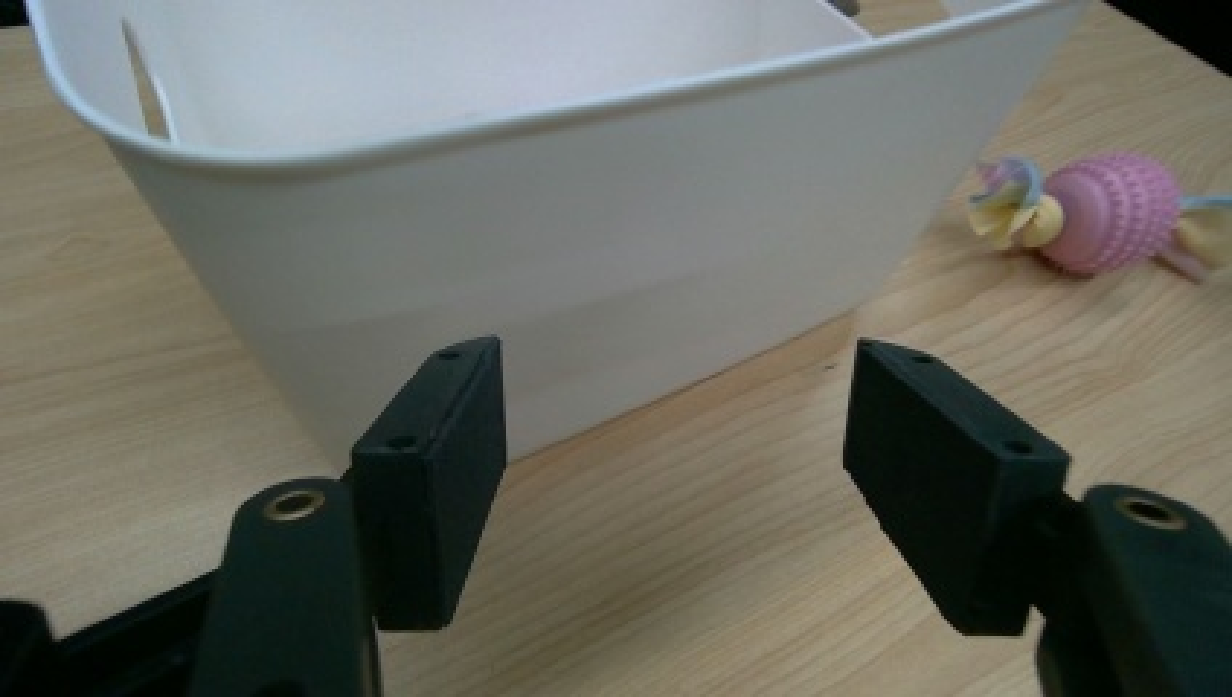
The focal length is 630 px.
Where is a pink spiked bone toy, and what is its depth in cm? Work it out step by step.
Location: (1105, 216)
Edge pixels: (1097, 272), (1103, 156)
Size in pixels = √((1103 − 1097)² + (272 − 156)²) = 116 px
Real size ≈ 5.3 cm
Depth = focal length × real size ÷ size in pixels = 630 × 5.3 ÷ 116 = 28.8 cm
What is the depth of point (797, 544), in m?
0.22
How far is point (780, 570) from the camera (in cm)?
21.8
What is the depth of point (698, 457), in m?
0.24
